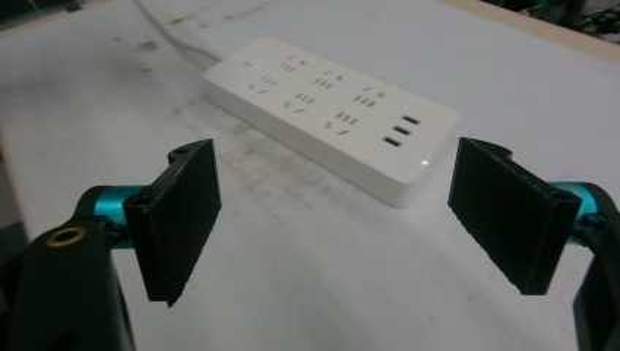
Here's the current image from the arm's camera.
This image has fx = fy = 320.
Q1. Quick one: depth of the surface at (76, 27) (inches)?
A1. 17

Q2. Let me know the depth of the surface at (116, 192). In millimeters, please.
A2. 83

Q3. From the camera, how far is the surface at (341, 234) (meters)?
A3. 0.22

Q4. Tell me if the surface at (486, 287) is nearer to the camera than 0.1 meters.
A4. Nope.

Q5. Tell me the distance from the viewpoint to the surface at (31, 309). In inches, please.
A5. 2

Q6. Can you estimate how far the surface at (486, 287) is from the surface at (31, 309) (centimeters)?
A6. 21

